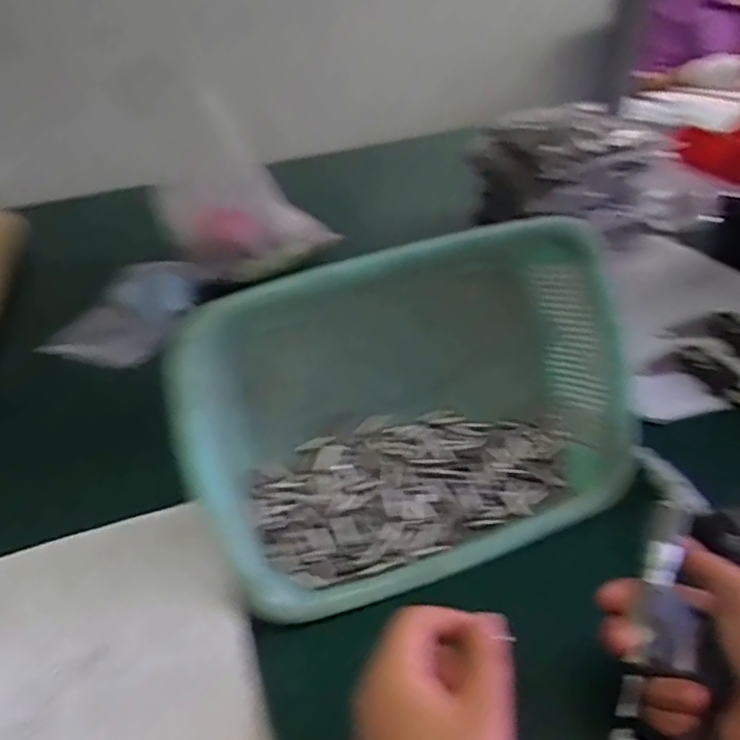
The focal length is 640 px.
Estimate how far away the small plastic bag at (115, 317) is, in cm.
77.7
